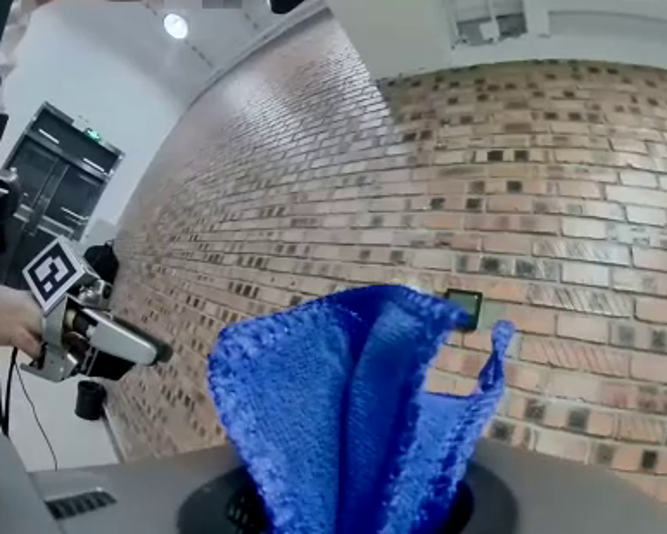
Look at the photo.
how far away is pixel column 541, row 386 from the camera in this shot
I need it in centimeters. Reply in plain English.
Pixel column 541, row 386 sits about 40.1 cm away.
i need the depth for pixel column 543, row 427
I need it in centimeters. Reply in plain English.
It's roughly 36.5 cm from the lens.
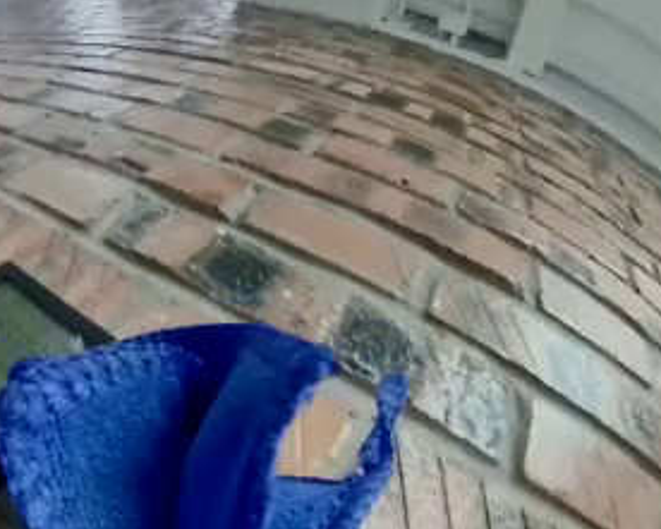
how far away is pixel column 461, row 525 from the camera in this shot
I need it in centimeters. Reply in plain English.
Pixel column 461, row 525 sits about 12.6 cm away.
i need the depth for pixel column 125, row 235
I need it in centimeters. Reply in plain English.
It's roughly 18.8 cm from the lens.
